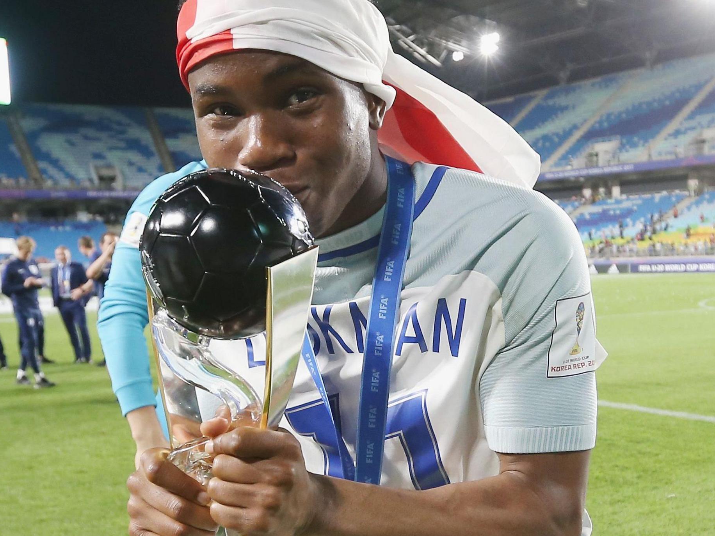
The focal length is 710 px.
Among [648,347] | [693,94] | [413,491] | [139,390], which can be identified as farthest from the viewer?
[693,94]

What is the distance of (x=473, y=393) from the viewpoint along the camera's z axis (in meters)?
1.42

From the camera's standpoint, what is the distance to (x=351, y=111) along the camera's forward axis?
4.07ft

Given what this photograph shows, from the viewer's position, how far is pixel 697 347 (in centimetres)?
847

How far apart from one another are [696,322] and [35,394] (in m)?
9.00

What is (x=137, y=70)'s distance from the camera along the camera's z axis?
32796 millimetres

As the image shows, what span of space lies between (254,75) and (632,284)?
63.1 feet

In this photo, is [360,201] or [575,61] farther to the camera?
[575,61]

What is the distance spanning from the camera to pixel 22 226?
32.7 metres

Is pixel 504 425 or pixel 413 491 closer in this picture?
pixel 413 491

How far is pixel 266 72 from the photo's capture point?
3.56 ft

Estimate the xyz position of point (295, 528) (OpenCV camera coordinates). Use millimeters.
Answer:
(-72, 298, 814)

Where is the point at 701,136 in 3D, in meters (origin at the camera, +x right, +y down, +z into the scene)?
(14.42, -5.53, 30.50)

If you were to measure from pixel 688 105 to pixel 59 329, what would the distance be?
92.6 feet

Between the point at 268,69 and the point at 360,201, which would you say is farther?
the point at 360,201

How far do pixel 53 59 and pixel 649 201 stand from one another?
26930 millimetres

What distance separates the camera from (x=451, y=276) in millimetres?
1368

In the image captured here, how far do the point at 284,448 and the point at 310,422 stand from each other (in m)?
0.76

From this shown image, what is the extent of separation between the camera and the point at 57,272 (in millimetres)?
9242

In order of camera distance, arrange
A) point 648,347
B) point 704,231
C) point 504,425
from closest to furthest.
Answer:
point 504,425 → point 648,347 → point 704,231

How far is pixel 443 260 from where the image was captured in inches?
54.8

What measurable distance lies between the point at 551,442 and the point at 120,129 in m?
39.0

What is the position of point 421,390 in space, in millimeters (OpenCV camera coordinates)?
(125, 240, 1404)
